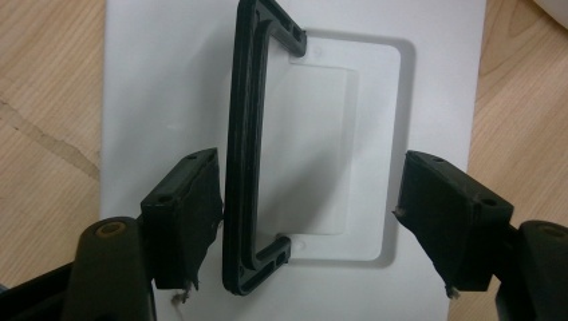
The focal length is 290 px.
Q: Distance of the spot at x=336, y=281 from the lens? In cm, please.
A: The depth is 15.2 centimeters.
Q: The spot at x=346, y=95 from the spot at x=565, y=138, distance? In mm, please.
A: approx 141 millimeters
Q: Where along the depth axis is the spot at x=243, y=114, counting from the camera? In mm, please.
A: 85 millimeters.
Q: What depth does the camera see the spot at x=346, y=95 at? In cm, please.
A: Close to 14.6 centimeters.
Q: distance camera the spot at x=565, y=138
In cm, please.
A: Close to 17.3 centimeters.
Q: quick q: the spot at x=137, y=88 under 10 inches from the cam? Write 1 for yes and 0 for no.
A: 1
